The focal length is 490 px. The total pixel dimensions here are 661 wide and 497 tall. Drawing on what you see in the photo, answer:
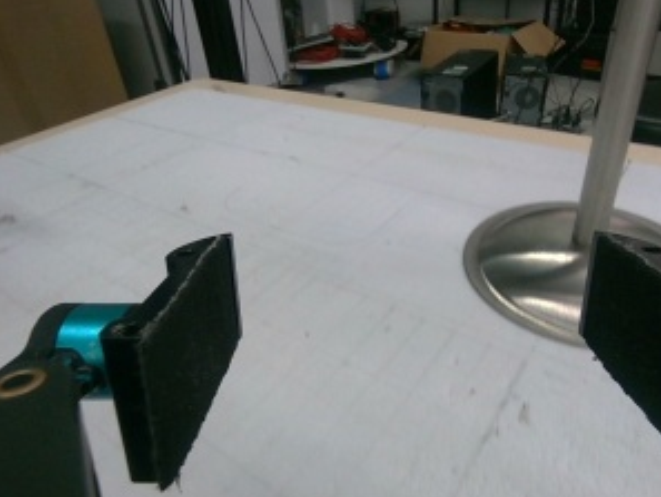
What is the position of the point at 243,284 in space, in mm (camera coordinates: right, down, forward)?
(-55, 23, 315)

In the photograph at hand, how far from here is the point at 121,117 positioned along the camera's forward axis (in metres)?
0.642

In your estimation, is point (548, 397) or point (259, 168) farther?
point (259, 168)

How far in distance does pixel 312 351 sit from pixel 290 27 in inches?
127.06

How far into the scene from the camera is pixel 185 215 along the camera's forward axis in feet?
1.318

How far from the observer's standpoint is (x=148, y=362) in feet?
0.222

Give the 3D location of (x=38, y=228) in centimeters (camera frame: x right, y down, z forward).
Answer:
(-23.8, -1.7, 40.9)

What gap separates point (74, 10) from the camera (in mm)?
1730

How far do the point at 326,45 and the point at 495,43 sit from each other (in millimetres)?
1069

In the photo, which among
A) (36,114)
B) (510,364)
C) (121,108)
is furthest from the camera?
(36,114)

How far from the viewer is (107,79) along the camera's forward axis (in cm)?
187.7

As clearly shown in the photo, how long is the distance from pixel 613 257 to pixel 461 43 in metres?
2.762

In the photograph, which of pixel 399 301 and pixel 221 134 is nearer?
pixel 399 301

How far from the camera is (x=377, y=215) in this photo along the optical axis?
369 millimetres

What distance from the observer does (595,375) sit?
22.5 centimetres

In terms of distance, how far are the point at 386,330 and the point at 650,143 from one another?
1.019 metres

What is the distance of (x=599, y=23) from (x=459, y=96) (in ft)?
4.287

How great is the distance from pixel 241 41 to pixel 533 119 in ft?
3.493

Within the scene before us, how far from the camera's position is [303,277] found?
1.030ft

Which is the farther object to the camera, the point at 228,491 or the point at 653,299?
the point at 228,491

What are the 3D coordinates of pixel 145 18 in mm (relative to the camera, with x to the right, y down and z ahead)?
(-763, -952, 2038)

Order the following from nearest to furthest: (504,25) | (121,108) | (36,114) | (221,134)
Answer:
(221,134) < (121,108) < (36,114) < (504,25)

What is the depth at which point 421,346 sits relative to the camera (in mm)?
253
